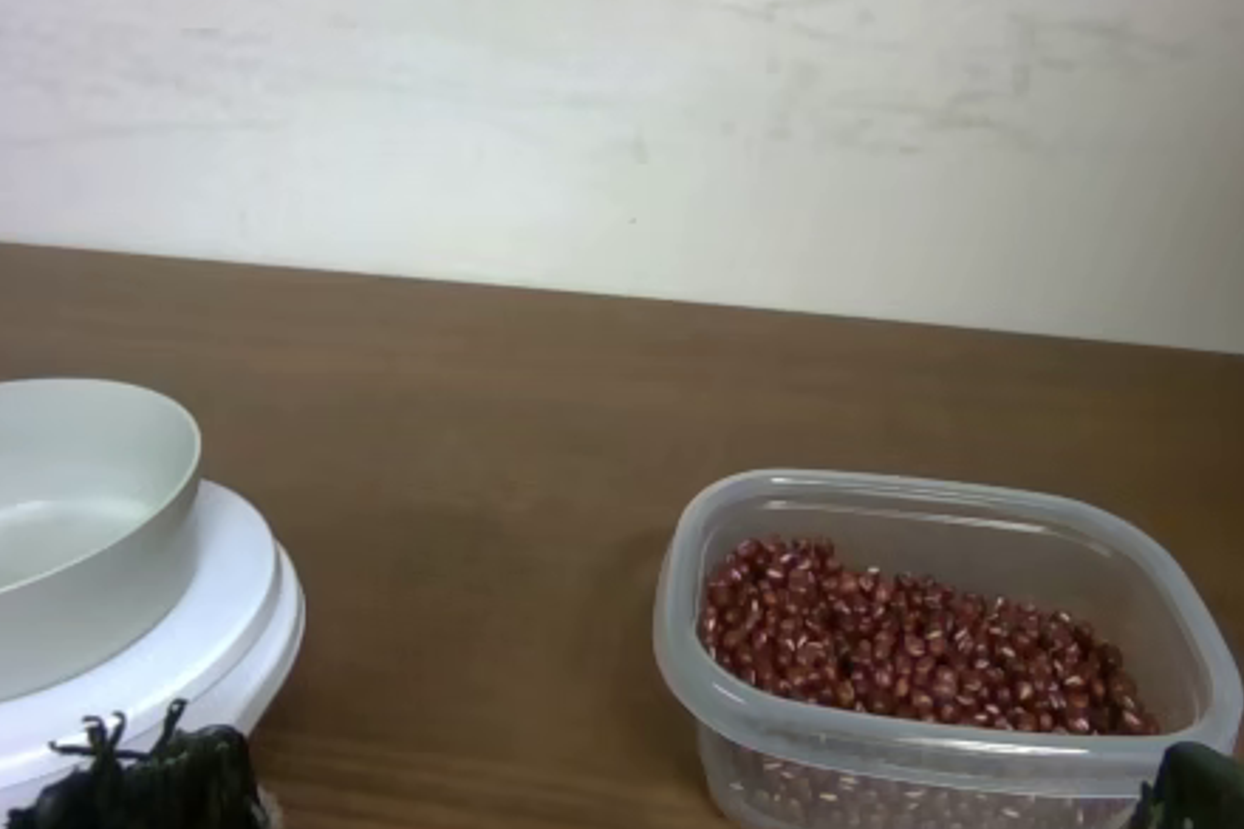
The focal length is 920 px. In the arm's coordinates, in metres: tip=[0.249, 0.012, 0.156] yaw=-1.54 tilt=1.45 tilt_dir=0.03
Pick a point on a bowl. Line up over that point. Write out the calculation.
Bowl: pixel (4, 490)
Spot straight below the gripper: below the picture
Offset right in the picture ≈ -0.238 m
Offset up in the picture ≈ 0.194 m
Picture right, in the arm's axes = (cos(yaw), sin(yaw)) = (cos(-1.54), sin(-1.54)) = (0.031, -1.000)
Picture up, in the arm's axes = (-sin(yaw), cos(yaw)) = (1.000, 0.031)
Move = offset right × picture right + offset up × picture up = -0.238 × (0.031, -1.000) + 0.194 × (1.000, 0.031) = (0.187, 0.244) m
Target = tip + move = (0.249, 0.012) + (0.187, 0.244) = (0.436, 0.256) m
Length of the move = √(0.187² + 0.244²) = 0.307 m
Already lined up (within 0.02 m)? 0.307 ≥ 0.02, so no
